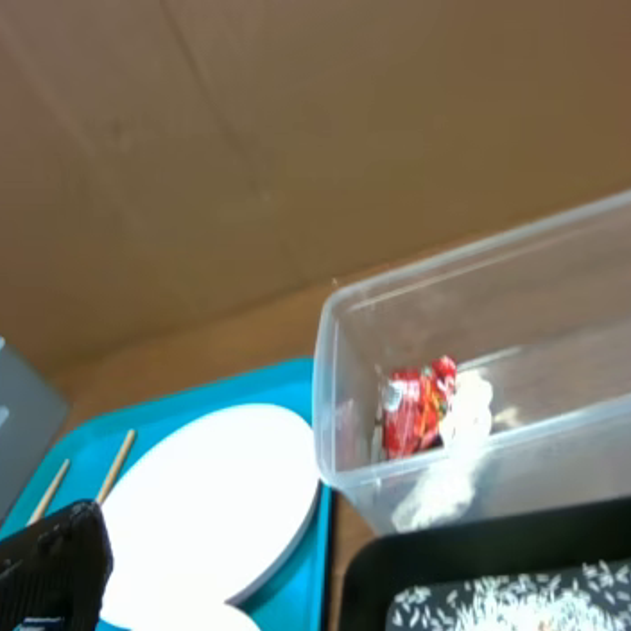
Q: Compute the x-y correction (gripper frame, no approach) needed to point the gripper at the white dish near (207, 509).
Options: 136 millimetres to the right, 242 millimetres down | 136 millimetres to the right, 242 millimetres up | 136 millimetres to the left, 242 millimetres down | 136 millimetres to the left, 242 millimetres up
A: 136 millimetres to the left, 242 millimetres down
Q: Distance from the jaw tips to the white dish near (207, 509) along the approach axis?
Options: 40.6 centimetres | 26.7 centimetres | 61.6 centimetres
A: 26.7 centimetres
